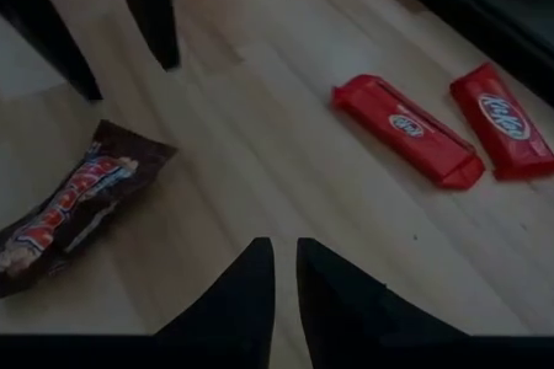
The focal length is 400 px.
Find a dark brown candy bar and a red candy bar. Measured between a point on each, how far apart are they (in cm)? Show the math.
Dark brown candy bar: at (31, 250), depth ≈ 15.4 cm
Red candy bar: at (403, 126), depth ≈ 22.1 cm
Offset in the image plane ≈ 17.9 cm
Depth offset = 22.1 − 15.4 = 6.7 cm
Distance = √(offset in the image plane² + depth offset²) = √(17.9² + 6.7²) = 19.1 cm
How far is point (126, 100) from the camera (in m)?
0.229
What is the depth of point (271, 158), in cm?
21.5
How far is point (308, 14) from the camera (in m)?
0.285
